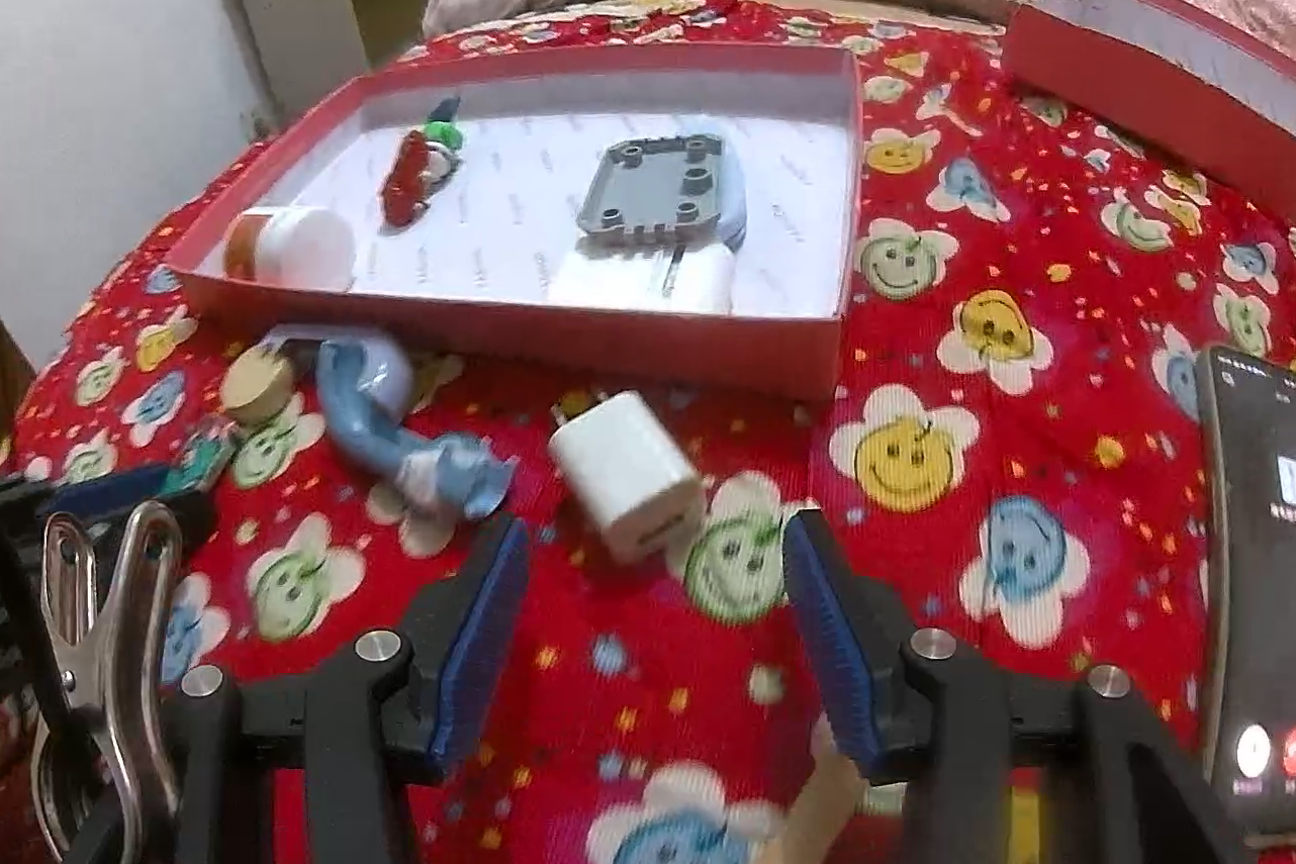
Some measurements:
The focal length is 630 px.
Before I go further, how long is the white USB charger at (x=625, y=476)? Tell me briefly. Around 0.041 m long.
gripper aperture needed for the white USB charger at (x=625, y=476)? Tell me briefly. 0.026 m
